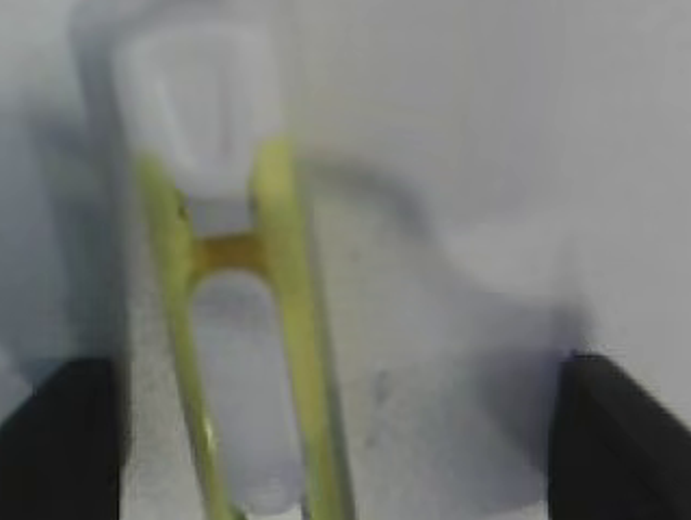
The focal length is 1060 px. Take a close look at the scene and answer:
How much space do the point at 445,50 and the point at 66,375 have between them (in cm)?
5.2

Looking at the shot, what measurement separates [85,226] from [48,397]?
1.9 centimetres

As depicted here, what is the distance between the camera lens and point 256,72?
0.326 ft

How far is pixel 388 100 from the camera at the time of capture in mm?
111

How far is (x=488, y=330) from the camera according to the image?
12.1 centimetres

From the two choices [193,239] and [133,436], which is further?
[133,436]

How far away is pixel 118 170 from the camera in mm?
112

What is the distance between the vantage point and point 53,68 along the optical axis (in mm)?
108

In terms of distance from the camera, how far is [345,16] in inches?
4.21

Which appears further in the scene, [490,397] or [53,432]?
[490,397]

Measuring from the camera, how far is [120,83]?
101mm

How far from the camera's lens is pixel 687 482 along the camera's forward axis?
0.303 ft

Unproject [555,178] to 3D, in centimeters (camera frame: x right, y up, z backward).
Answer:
(2.3, 0.9, -11.5)

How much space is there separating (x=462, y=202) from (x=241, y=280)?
26 mm

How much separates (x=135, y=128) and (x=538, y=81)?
0.042m

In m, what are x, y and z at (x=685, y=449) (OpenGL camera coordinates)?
(0.030, -0.017, -0.098)

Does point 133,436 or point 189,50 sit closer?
point 189,50

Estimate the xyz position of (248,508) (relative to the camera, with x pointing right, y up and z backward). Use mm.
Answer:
(-10, -26, -116)

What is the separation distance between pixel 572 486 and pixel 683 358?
0.072 feet

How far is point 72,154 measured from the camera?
111 millimetres

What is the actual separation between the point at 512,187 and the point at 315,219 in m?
0.022
